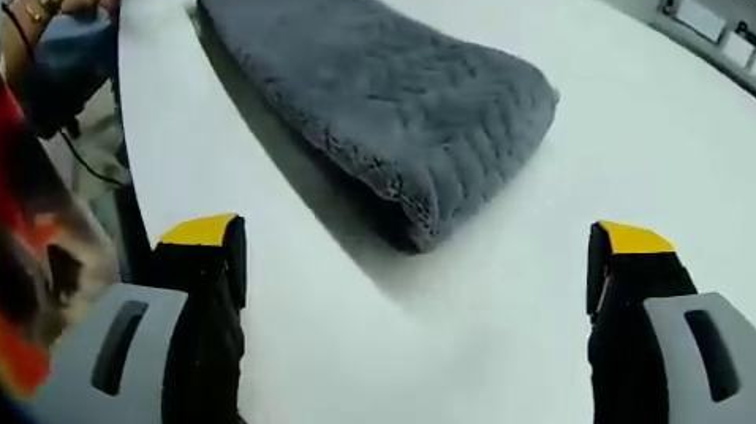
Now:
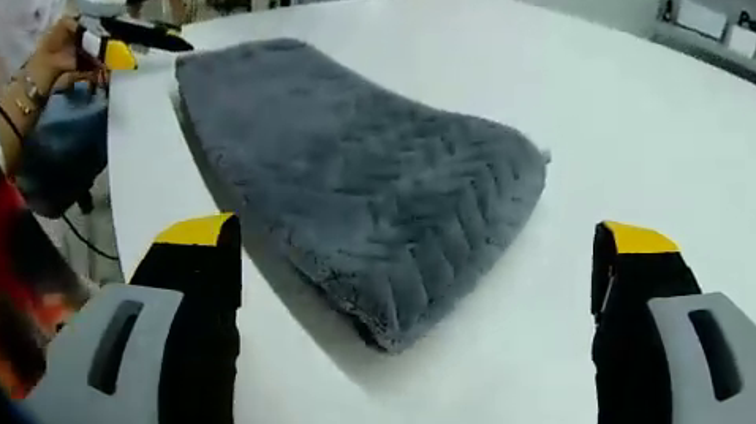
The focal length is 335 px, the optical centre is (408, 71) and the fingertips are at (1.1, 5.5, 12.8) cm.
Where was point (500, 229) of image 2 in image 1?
[520, 145]
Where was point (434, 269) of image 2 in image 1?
[467, 168]
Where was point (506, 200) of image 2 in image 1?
[524, 121]
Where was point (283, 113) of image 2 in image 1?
[309, 27]
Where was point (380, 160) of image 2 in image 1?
[404, 76]
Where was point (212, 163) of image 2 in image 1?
[240, 62]
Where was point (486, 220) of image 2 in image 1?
[508, 135]
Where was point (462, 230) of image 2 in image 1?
[488, 139]
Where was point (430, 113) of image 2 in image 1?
[451, 41]
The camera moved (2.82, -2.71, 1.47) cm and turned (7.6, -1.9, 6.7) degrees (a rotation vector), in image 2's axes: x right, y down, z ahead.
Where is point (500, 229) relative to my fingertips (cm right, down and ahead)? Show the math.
In image 1: (520, 145)
Lens distortion: too large to triangulate
Estimated depth ≈ 16.5 cm
Right of the camera ≈ 5.0 cm
Down from the camera ≈ 8.7 cm
Offset = (right, down, depth) − fingertips = (5.0, 8.7, 16.5) − (1.1, 5.5, 12.8) = (3.9, 3.2, 3.7) cm
Is that point where the fingertips would close? no
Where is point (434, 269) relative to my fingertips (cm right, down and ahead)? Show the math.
In image 1: (467, 168)
Lens distortion: significant, but it mostly cancels in the depth
Without the rotation = (467, 168) rotated by (-7.6, 1.9, -6.7) degrees = (496, 210)
Shift in x = 496 − 434 = 62 px
Pixels from centre = 496 − 408 = 88 px
Depth = (focal length × move right − pixels from centre × move ahead) ÷ shift = (335 × 2.82 − 88 × 1.47) ÷ 62 = (944.7 − 129.36) ÷ 62 = 815.34 ÷ 62 = 13.2 cm
Right of the camera ≈ 1.1 cm
Down from the camera ≈ 9.0 cm
Offset = (right, down, depth) − fingertips = (1.1, 9.0, 13.2) − (1.1, 5.5, 12.8) = (0.0, 3.5, 0.4) cm
Is that point where the fingertips would close? no
